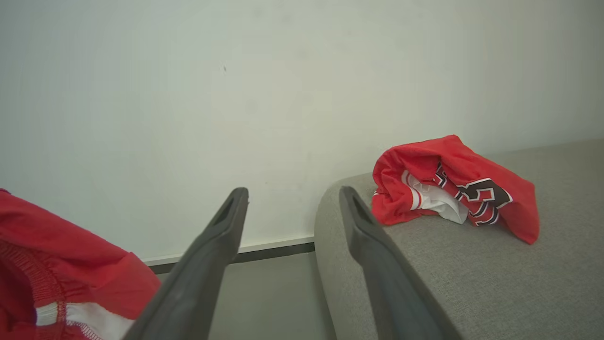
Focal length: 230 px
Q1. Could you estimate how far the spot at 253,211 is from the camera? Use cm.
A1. 68.1 centimetres

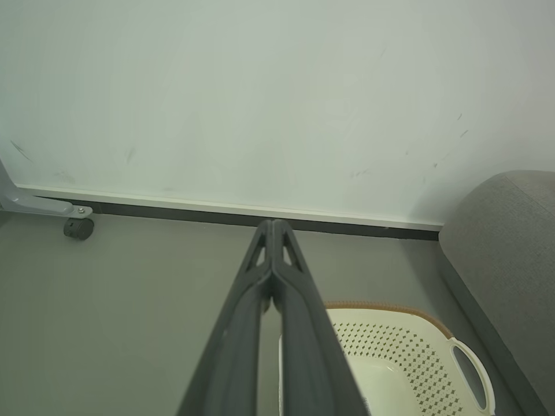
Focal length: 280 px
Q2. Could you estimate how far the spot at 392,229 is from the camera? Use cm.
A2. 81.4 centimetres

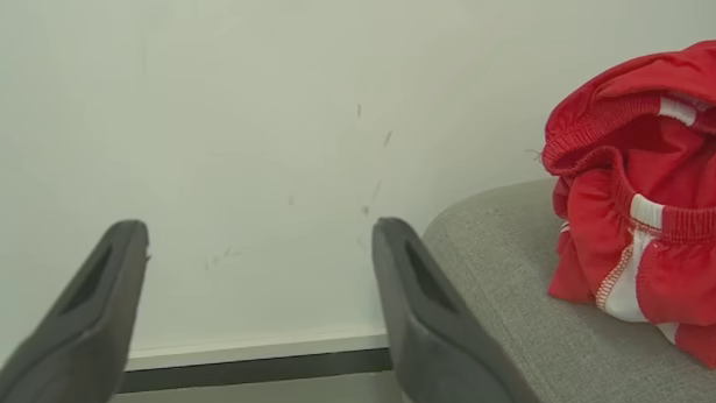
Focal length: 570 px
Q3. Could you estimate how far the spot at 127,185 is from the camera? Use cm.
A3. 64.3 centimetres

